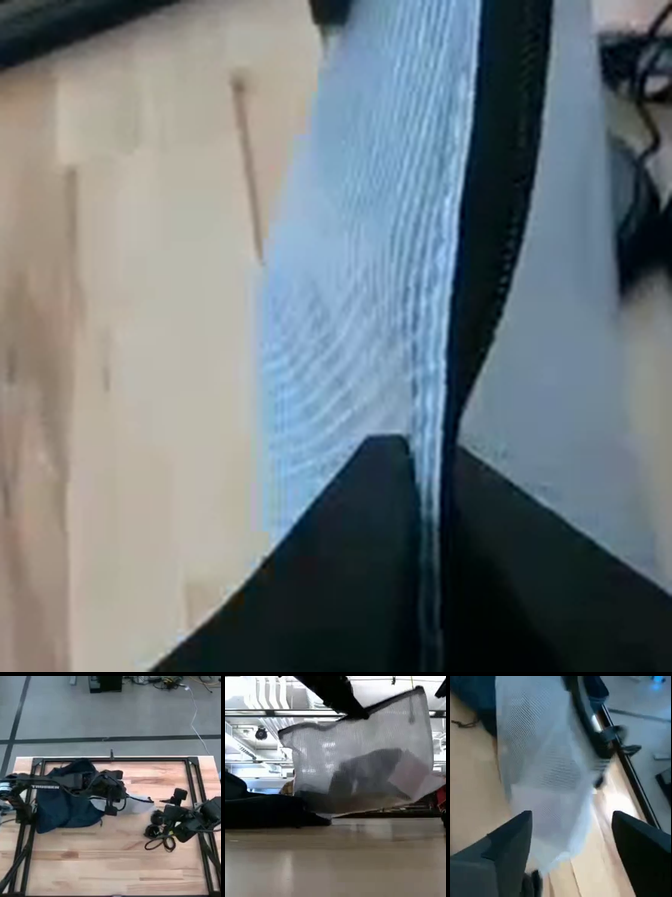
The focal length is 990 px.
Say whether point x=157, y=591 sits closer to the lens than point x=318, y=523 does. -> no
Is the distance from the camera to point x=120, y=584 smaller than the distance from the camera to point x=175, y=260? -> yes
Camera-to-point x=13, y=435 range? Measure in inches. Round it. Just the number. -> 16
Distance of point x=214, y=212 from the lens? Measure in inches. Round it. Just the number. -> 17
If I'm looking through this camera, how far away is point x=239, y=313? Measure in inches. Round it. Just the number. -> 16
